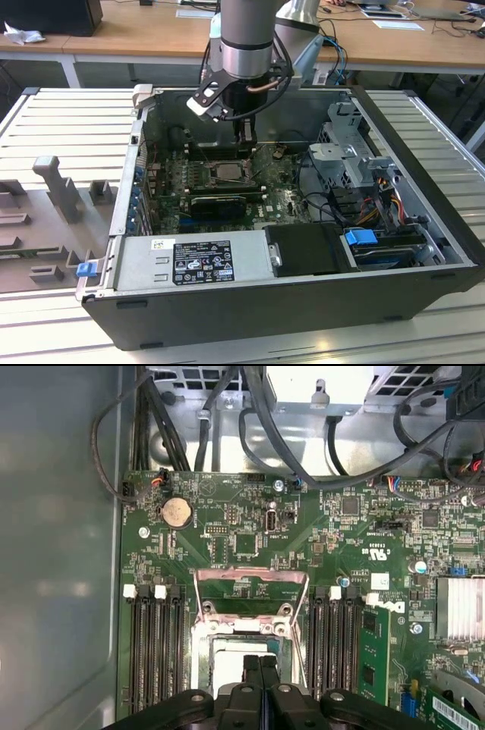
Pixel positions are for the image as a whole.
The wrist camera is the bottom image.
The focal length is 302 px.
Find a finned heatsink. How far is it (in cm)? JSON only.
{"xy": [462, 609], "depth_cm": 19.7}
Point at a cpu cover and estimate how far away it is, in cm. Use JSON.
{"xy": [252, 573], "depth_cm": 20.7}
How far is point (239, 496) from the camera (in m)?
0.213
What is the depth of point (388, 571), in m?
0.213
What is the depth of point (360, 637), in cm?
20.2
